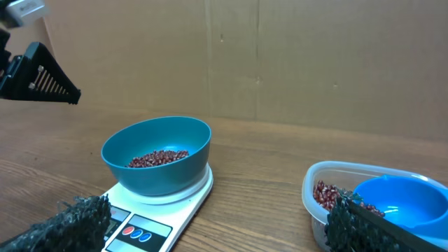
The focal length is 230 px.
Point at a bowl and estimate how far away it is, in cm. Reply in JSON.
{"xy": [170, 133], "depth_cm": 43.6}
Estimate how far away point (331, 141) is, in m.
0.524
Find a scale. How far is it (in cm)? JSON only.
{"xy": [150, 219], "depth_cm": 31.2}
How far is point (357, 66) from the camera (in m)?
0.516
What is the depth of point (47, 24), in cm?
83.1
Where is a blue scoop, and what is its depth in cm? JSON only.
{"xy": [411, 200], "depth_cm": 27.5}
